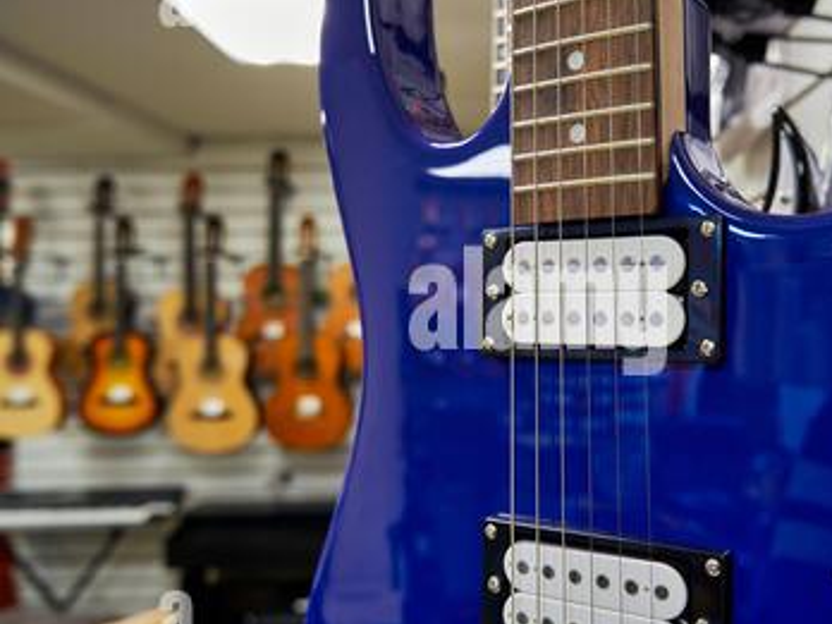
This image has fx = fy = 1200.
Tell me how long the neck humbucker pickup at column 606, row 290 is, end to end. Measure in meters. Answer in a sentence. It's about 0.088 m long.
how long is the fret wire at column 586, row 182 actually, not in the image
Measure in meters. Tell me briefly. Approximately 0.054 m.
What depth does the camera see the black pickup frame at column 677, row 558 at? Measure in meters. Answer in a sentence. The camera is 0.428 m from the black pickup frame at column 677, row 558.
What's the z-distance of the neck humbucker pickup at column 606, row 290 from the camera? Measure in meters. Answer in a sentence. Its depth is about 0.450 m.
